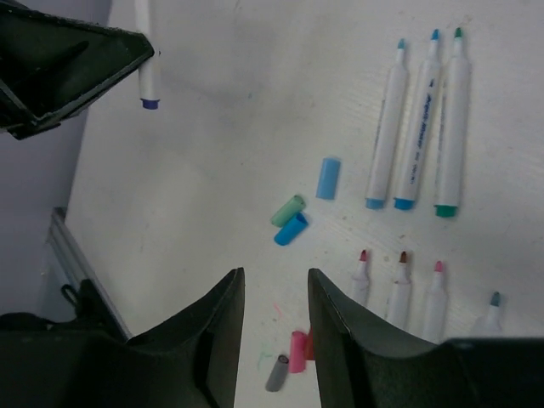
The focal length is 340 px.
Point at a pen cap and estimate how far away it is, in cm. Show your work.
Pixel: (331, 165)
Edges: (325, 198), (332, 158)
Size in pixels = sqrt((332 - 325)^2 + (198 - 158)^2) = 41 px
True size: about 3.0 cm
Distance from the camera = focal length * true size / size in pixels = 340 * 3.0 / 41 = 24.9 cm
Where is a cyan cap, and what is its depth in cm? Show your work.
Pixel: (295, 225)
Edges: (277, 243), (305, 217)
Size in pixels = sqrt((305 - 277)^2 + (243 - 217)^2) = 38 px
True size: about 3.2 cm
Distance from the camera = focal length * true size / size in pixels = 340 * 3.2 / 38 = 28.6 cm
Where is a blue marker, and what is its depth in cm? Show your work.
Pixel: (423, 104)
Edges: (403, 209), (438, 30)
Size in pixels = sqrt((438 - 403)^2 + (209 - 30)^2) = 182 px
True size: about 11.2 cm
Distance from the camera = focal length * true size / size in pixels = 340 * 11.2 / 182 = 20.9 cm
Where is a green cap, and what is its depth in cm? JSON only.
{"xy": [446, 212], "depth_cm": 19.9}
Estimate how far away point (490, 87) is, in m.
0.189
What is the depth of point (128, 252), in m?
0.457
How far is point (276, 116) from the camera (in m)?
0.290
